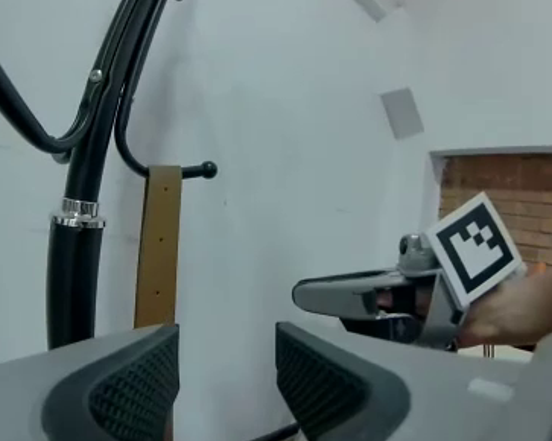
additional distance the spot at (391,111) beyond the spot at (82,61): 66.1cm
additional distance the spot at (253,359) beyond the spot at (177,320): 15.6cm
real distance the spot at (253,359) to the spot at (254,9): 108.5cm
the spot at (209,61) depth (from camera): 48.8cm
Distance (the spot at (391,111), the spot at (177,320)): 116.7cm
the spot at (254,9) camera range: 55.0cm
